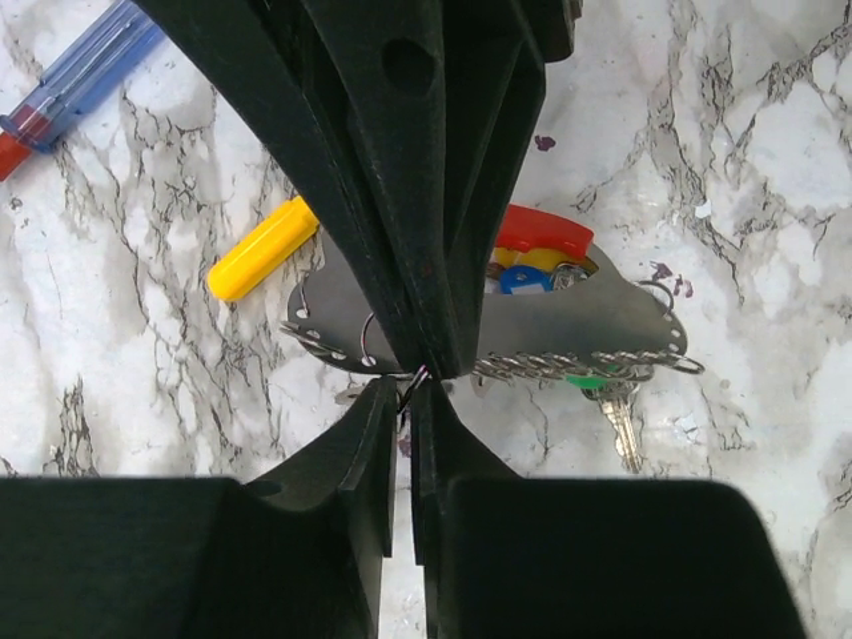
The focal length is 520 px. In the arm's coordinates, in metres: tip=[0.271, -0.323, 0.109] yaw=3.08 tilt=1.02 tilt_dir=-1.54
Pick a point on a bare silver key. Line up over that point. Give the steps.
Bare silver key: at (614, 398)
Where the gripper would land: (445, 395)
Offset right in the picture ≈ 0.074 m
Offset up in the picture ≈ -0.002 m
Picture right, in the arm's axes = (cos(yaw), sin(yaw)) = (cos(3.08), sin(3.08)) = (-0.998, 0.062)
Picture up, in the arm's axes = (-sin(yaw), cos(yaw)) = (-0.062, -0.998)
Move = offset right × picture right + offset up × picture up = 0.074 × (-0.998, 0.062) + (-0.002) × (-0.062, -0.998) = (-0.074, 0.007) m
Goal = tip + move = (0.271, -0.323) + (-0.074, 0.007) = (0.197, -0.316) m
Length of the move = √((-0.074)² + 0.007²) = 0.074 m
Lined up to begin with (within 0.02 m)? 0.074 ≥ 0.02, so no
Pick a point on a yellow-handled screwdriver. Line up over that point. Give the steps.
Yellow-handled screwdriver: at (290, 225)
Where the gripper would land: (445, 395)
Offset right in the picture ≈ -0.068 m
Offset up in the picture ≈ 0.076 m
Picture right, in the arm's axes = (cos(yaw), sin(yaw)) = (cos(3.08), sin(3.08)) = (-0.998, 0.062)
Picture up, in the arm's axes = (-sin(yaw), cos(yaw)) = (-0.062, -0.998)
Move = offset right × picture right + offset up × picture up = -0.068 × (-0.998, 0.062) + 0.076 × (-0.062, -0.998) = (0.063, -0.080) m
Goal = tip + move = (0.271, -0.323) + (0.063, -0.080) = (0.334, -0.403) m
Length of the move = √(0.063² + (-0.080)²) = 0.102 m
Lined up to begin with (within 0.02 m)? 0.102 ≥ 0.02, so no
